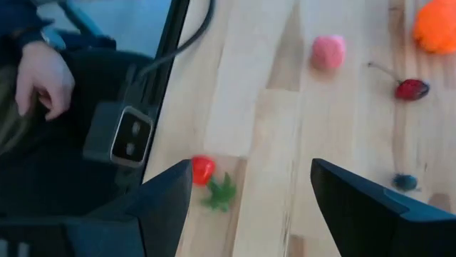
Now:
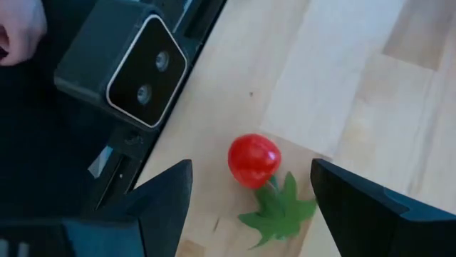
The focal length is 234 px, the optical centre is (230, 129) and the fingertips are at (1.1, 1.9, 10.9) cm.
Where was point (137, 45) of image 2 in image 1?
[121, 125]
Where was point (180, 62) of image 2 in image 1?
[146, 126]
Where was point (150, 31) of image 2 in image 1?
[126, 116]
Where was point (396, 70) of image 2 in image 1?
[275, 96]
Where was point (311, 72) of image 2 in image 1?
[227, 109]
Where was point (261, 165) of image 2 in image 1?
[203, 172]
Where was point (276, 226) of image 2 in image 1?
[221, 203]
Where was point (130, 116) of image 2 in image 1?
[125, 161]
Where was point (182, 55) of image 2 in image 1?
[146, 122]
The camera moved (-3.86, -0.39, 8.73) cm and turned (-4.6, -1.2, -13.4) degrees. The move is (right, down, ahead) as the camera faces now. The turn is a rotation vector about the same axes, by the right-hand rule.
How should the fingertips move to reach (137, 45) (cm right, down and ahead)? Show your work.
Same point in image 1: (121, 125)
Lens distortion: small
Corrected for the turn = (121, 125) rotated by (4.6, 1.2, 13.4) degrees = (132, 82)
Disparity in y = 82 - 45 = 37 px
Pixels from centre = 82 - 129 = -47 px
Depth = (focal length * move down - pixels from centre * move ahead) / disparity = (234 * (-0.39) - (-47) * 8.73) / 37 = (-91.26 - (-410.31)) / 37 = 319.05 / 37 = 8.6 cm
Right of the camera = (x - centre x) * depth / focal length = (137 - 230) * 8.6 / 234 = -3.4 cm
Down from the camera = (y - centre y) * depth / focal length = (45 - 129) * 8.6 / 234 = -3.1 cm
From the fingertips = (right, down, depth) - fingertips = (-3.4, -3.1, 8.6) - (1.1, 1.9, 10.9) = (-4.5, -5.0, -2.3) cm
Is that point where the fingertips would close? no
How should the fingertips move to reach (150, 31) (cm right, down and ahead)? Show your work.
Same point in image 1: (126, 116)
Lens distortion: small
Corrected for the turn = (126, 116) rotated by (4.6, 1.2, 13.4) degrees = (139, 74)
Disparity in y = 74 - 31 = 43 px
Pixels from centre = 74 - 129 = -55 px
Depth = (focal length * move down - pixels from centre * move ahead) / disparity = (234 * (-0.39) - (-55) * 8.73) / 43 = (-91.26 - (-480.15)) / 43 = 388.89 / 43 = 9.0 cm
Right of the camera = (x - centre x) * depth / focal length = (150 - 230) * 9.0 / 234 = -3.1 cm
Down from the camera = (y - centre y) * depth / focal length = (31 - 129) * 9.0 / 234 = -3.8 cm
From the fingertips = (right, down, depth) - fingertips = (-3.1, -3.8, 9.0) - (1.1, 1.9, 10.9) = (-4.2, -5.7, -1.9) cm
Is that point where the fingertips would close? no
